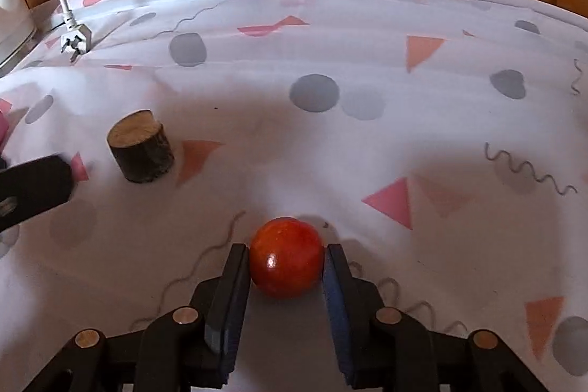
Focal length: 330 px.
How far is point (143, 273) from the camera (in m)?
0.129
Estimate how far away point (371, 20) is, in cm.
24.4
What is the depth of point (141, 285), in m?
0.126
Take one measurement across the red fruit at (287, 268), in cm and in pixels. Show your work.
Actual size: about 3.0 cm
Edge pixels: (287, 217), (287, 298)
Size in pixels = 298 - 217 = 81 px
